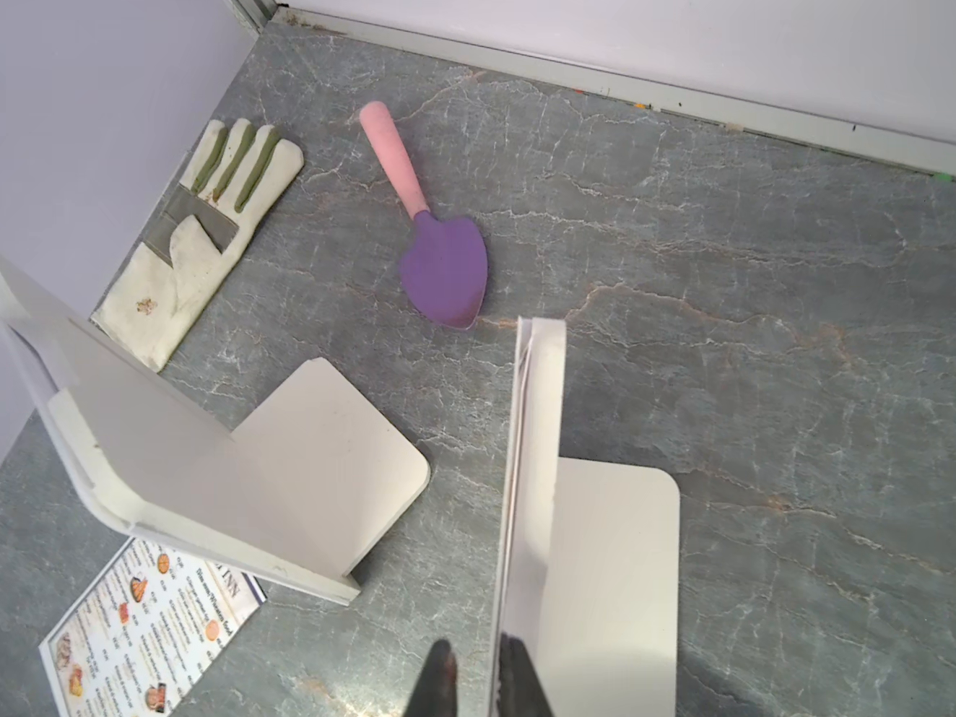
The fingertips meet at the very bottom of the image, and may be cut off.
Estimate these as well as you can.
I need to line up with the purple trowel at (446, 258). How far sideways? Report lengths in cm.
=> left 2.2 centimeters
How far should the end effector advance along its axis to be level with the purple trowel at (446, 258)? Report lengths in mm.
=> around 317 millimeters
